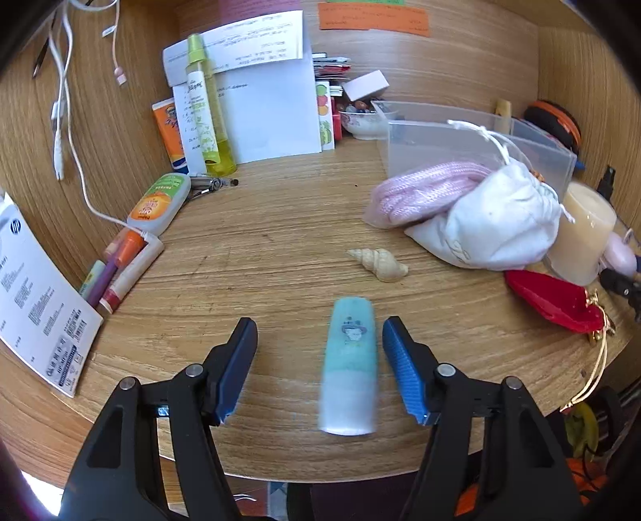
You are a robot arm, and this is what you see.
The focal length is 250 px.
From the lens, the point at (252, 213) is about twenty-three centimetres away.
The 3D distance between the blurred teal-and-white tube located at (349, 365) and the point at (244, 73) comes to thirty-six centimetres.
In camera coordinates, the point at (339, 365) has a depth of nine centimetres.
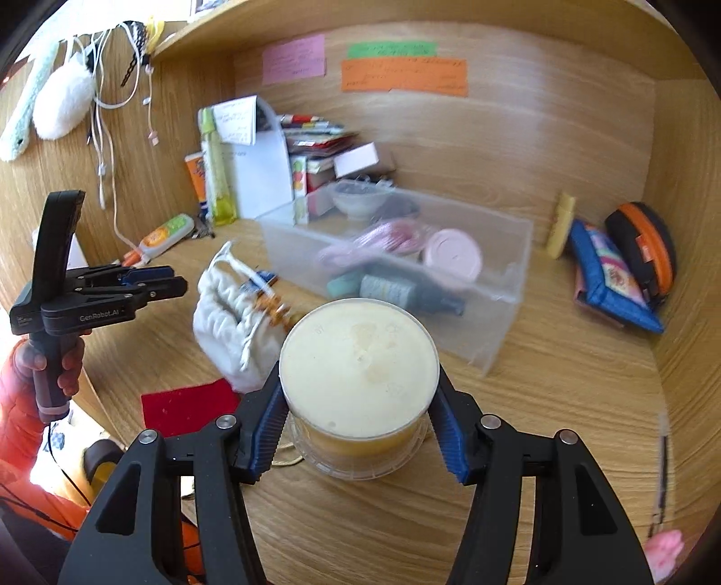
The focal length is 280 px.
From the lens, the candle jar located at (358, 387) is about eight centimetres away.
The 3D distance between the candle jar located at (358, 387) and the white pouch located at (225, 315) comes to eleven centimetres.
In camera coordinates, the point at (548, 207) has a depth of thirty-four centimetres.
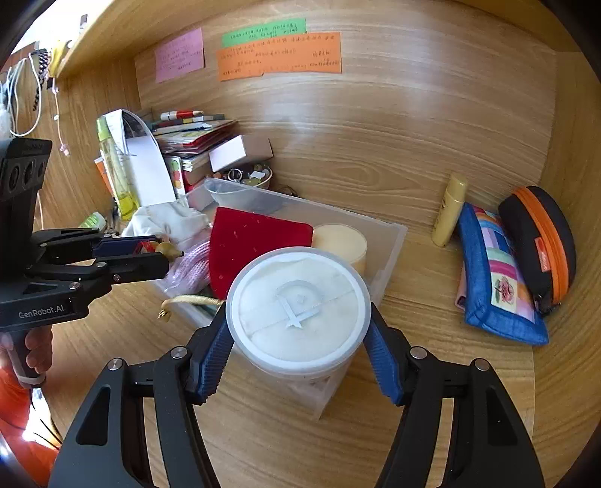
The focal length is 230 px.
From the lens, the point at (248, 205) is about twenty-nine centimetres away.
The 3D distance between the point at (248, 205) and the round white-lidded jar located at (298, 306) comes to twenty-two centimetres.
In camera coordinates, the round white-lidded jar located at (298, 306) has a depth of ten centimetres.
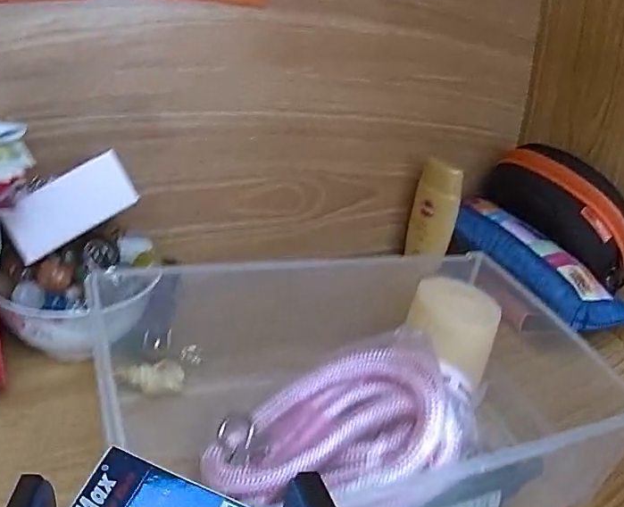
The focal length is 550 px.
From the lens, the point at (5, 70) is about twenty-nine centimetres away.
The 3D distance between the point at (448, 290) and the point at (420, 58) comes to twenty-four centimetres.
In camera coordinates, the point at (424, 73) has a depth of forty-seven centimetres.
